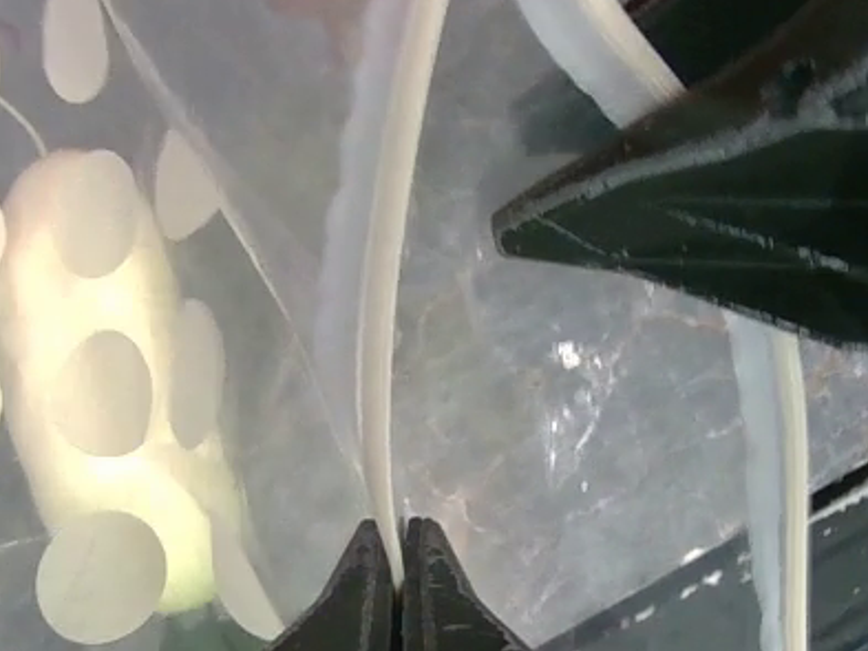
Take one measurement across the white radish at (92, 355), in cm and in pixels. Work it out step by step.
Actual span ~ 14.5 cm
Opposite edges: (35, 165), (169, 613)
Span in the image = sqrt((169 - 35)**2 + (613 - 165)**2) = 468 px
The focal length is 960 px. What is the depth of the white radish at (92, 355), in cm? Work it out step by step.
Distance from the camera = focal length * actual span / span in the image = 960 * 14.5 / 468 = 29.7 cm
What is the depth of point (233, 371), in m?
0.31
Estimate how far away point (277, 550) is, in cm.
31.3
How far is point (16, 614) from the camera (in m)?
0.29
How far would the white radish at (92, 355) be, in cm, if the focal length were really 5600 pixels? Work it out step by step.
Distance from the camera = focal length * actual span / span in the image = 5600 * 14.5 / 468 = 173.5 cm
